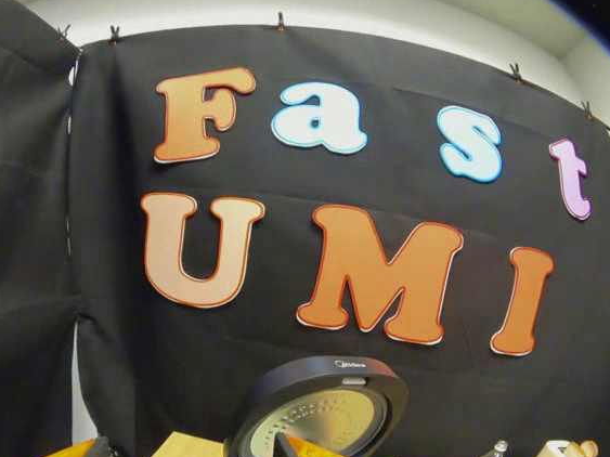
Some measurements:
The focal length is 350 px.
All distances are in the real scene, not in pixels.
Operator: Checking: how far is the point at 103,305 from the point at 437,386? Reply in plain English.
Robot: The estimated distance from the point at 437,386 to the point at 103,305 is 39.7 inches.
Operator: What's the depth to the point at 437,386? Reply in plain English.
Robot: The point at 437,386 appears at a camera distance of 30.7 inches.
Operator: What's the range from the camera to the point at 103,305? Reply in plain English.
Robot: From the viewpoint of this photo, the point at 103,305 is 35.2 inches away.
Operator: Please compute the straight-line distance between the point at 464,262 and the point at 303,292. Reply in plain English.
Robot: distance from the point at 464,262 to the point at 303,292 is roughly 16.8 inches
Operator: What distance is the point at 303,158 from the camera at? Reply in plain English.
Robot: The point at 303,158 has a depth from the camera of 34.3 inches.
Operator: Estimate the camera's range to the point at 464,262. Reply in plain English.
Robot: The z-distance from the camera to the point at 464,262 is 32.1 inches.
